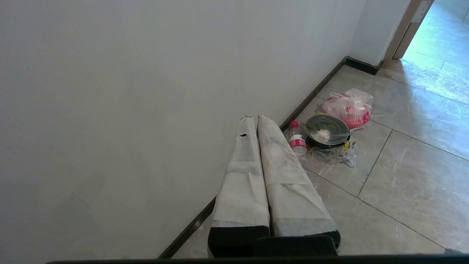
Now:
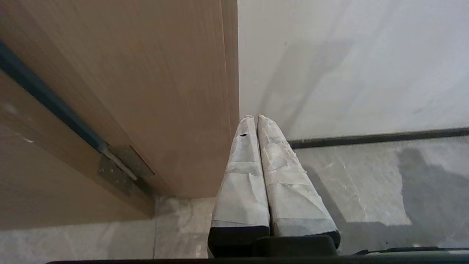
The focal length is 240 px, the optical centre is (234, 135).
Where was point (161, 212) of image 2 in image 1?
out of view
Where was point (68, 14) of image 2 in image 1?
out of view
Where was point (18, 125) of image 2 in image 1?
out of view
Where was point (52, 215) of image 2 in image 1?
out of view
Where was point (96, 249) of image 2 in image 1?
out of view
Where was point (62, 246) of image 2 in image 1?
out of view
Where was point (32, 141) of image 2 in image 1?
out of view
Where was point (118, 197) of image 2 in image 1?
out of view
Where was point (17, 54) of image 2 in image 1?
out of view
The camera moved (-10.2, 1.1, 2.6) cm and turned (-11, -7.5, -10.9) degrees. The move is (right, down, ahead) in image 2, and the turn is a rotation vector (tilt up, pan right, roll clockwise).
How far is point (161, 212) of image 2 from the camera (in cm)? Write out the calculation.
Match in image 1: out of view, so can't triangulate
Depth ≈ 71.8 cm
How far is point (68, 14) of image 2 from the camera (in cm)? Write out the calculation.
Match in image 1: out of view, so can't triangulate
Depth ≈ 22.6 cm
